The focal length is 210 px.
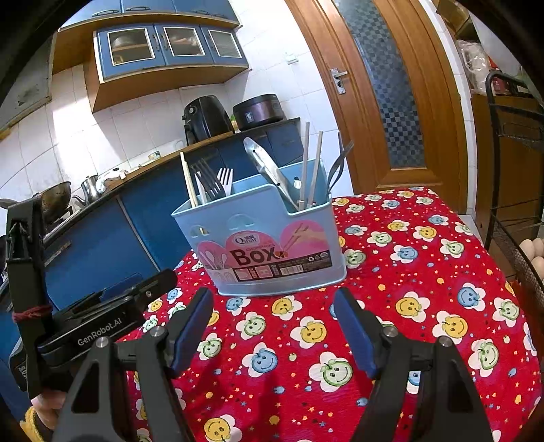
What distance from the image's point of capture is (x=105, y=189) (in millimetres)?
523

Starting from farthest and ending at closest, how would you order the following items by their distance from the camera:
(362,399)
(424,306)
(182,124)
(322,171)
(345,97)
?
1. (182,124)
2. (345,97)
3. (322,171)
4. (424,306)
5. (362,399)

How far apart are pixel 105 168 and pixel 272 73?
1267 millimetres

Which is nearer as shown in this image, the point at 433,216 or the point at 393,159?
the point at 433,216

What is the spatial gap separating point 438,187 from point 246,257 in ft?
4.629

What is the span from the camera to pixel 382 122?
1024mm

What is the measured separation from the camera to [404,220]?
0.983ft

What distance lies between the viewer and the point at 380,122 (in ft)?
3.373

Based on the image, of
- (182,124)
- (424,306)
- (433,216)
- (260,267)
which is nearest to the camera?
(424,306)

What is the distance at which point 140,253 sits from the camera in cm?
58.3

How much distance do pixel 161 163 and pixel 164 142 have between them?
2.151 feet

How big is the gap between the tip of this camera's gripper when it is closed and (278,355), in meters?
0.101

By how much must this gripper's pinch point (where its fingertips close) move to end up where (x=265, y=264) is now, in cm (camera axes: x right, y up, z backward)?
(-0.9, 0.4, -11.7)

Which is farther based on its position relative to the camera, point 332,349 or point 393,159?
point 393,159

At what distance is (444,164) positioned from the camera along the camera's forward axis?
922 millimetres

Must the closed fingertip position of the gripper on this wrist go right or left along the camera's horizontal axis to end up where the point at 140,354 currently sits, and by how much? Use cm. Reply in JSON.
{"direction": "left", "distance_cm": 5.2}

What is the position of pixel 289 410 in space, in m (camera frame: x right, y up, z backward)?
(0.014, -0.147, -0.130)

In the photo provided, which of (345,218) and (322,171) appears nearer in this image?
(322,171)

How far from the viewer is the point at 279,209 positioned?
20.6 centimetres

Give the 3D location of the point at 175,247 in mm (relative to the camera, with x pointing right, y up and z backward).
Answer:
(-348, -41, -692)

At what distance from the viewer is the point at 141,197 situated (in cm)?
57.9

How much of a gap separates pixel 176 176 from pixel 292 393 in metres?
0.737

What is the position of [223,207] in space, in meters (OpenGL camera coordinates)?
(-0.052, 0.030, -0.215)

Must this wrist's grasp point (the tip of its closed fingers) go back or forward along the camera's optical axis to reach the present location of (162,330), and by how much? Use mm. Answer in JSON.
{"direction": "back", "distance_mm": 56}

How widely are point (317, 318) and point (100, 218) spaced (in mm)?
637

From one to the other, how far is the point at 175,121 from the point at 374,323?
4.843 feet

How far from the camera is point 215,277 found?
0.286 metres
